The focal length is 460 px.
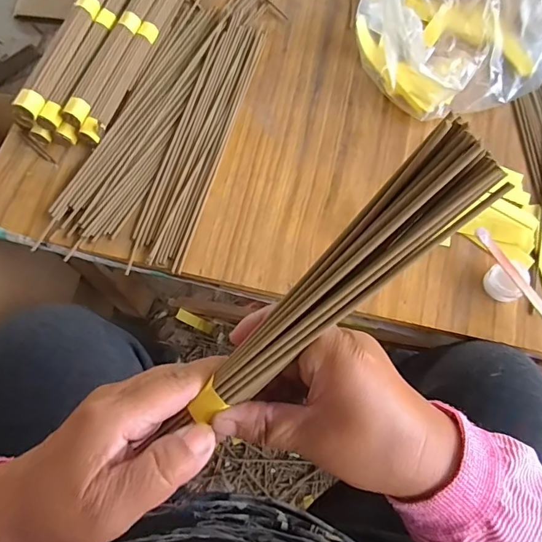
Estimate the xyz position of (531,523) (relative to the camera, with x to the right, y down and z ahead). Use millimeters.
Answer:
(123, 119, 208)

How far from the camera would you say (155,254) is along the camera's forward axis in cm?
46.4

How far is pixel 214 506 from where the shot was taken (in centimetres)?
38.9

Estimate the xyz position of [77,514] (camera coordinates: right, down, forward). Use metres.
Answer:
(-0.080, 0.101, 0.193)

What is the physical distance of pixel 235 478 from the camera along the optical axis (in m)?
0.78

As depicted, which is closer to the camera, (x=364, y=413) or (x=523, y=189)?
(x=364, y=413)

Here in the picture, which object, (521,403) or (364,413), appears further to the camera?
(521,403)

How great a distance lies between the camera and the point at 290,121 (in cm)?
52.3

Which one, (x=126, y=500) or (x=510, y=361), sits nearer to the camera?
(x=126, y=500)

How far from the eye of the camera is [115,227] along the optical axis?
1.567 feet

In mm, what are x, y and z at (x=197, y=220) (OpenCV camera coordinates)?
(-75, -51, 477)

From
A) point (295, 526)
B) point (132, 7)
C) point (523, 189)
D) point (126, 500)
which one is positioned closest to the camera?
point (126, 500)

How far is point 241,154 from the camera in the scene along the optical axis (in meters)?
0.51

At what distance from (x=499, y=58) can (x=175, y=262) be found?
0.41 meters

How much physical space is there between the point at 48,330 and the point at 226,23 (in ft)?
1.35

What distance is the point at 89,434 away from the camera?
20.4 cm

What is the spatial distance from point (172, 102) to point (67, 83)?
0.11 m

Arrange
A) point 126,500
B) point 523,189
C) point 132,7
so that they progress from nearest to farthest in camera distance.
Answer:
point 126,500 → point 523,189 → point 132,7

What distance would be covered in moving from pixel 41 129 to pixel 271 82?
0.846ft

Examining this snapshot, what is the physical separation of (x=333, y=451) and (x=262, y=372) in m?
0.05

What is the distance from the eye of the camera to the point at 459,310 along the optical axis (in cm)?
43.6

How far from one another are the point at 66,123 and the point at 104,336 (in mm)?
228

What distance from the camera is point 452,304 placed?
0.44 meters
